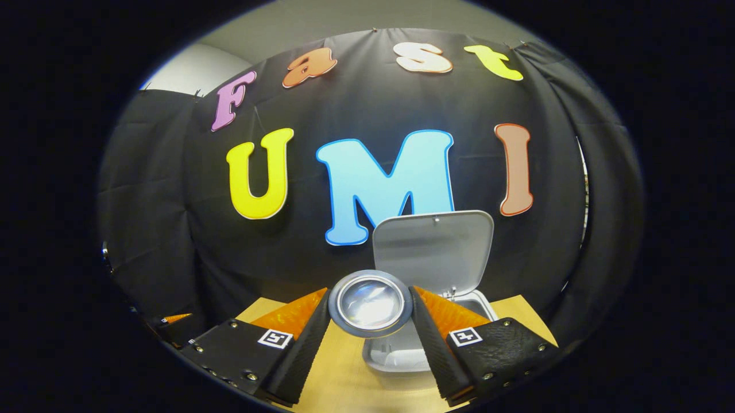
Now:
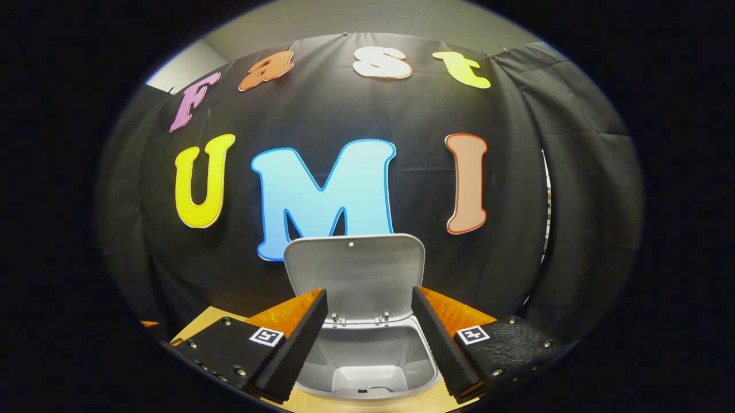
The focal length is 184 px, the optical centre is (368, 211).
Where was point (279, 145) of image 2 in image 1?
[343, 137]
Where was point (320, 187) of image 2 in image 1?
[387, 174]
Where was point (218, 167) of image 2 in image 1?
[279, 160]
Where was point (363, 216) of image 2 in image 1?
[428, 199]
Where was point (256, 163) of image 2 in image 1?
[322, 154]
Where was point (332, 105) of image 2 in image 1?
[386, 98]
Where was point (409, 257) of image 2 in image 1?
[480, 233]
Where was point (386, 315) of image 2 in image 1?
[453, 290]
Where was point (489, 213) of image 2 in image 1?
[535, 196]
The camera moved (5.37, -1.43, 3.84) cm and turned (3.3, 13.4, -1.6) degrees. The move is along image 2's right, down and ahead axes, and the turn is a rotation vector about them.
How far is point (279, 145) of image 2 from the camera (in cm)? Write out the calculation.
Same point in image 1: (343, 137)
Lens distortion: too large to triangulate
Depth by eye ≈ 38.3 cm
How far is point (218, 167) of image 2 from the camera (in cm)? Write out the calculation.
Same point in image 1: (279, 160)
Lens distortion: too large to triangulate
Depth by eye ≈ 36.0 cm
